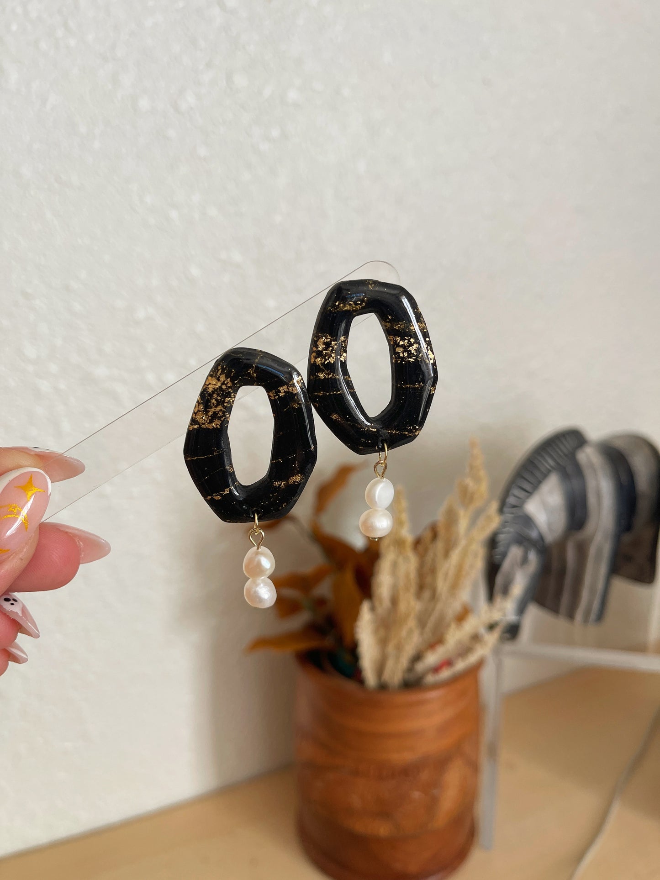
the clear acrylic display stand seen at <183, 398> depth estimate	28.5 centimeters
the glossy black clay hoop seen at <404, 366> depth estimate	26.0 centimeters
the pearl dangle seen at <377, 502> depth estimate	27.0 centimeters
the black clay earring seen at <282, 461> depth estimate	26.0 centimeters
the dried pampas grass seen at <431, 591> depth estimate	42.6 centimeters
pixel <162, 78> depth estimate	38.0 centimeters
